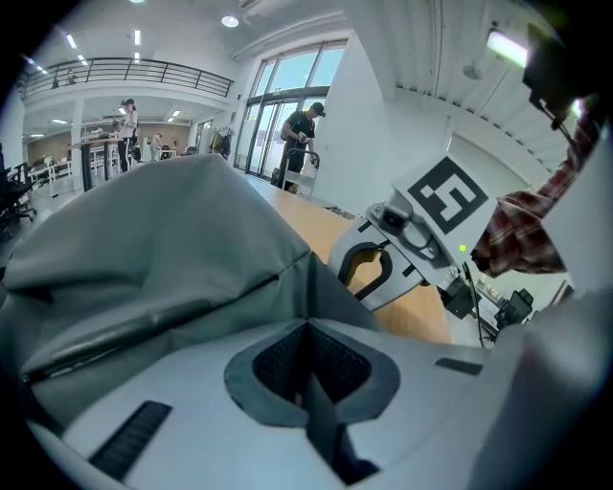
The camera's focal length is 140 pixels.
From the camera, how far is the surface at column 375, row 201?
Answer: ~237.7 centimetres
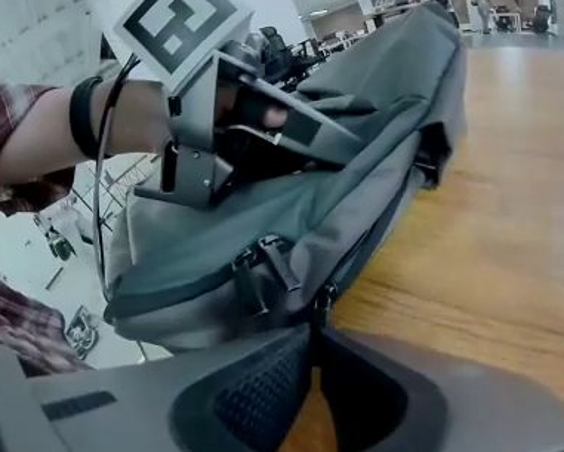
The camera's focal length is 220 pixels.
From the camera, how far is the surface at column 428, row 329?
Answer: ~9.8 centimetres
